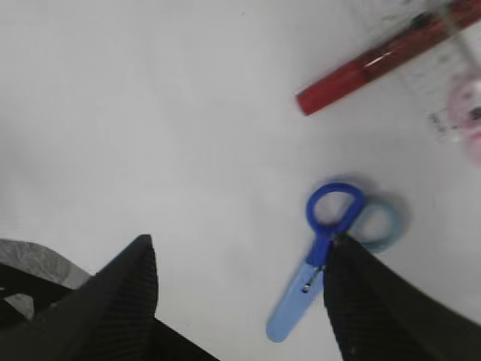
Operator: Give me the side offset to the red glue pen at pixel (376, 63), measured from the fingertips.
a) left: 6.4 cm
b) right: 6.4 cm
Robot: b) right: 6.4 cm
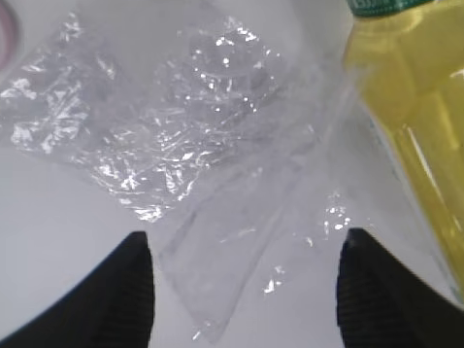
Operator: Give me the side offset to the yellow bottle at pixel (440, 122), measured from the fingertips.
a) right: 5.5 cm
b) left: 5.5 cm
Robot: a) right: 5.5 cm
